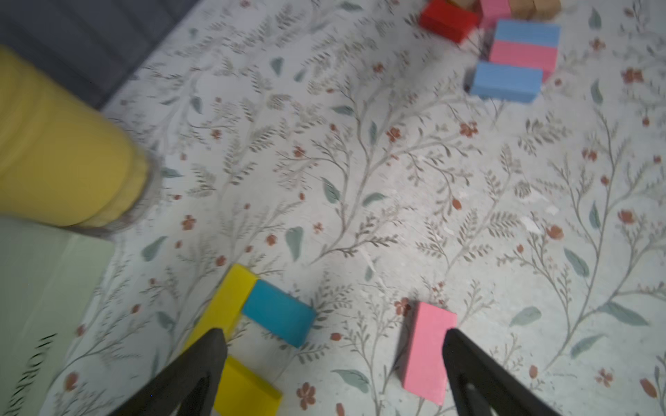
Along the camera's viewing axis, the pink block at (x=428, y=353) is 175 mm out.
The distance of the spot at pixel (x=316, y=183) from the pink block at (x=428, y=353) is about 172 mm.
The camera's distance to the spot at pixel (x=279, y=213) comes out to 246 mm.
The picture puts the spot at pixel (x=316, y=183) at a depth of 250 mm.
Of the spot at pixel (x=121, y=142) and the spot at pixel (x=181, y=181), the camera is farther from the spot at pixel (x=181, y=181).
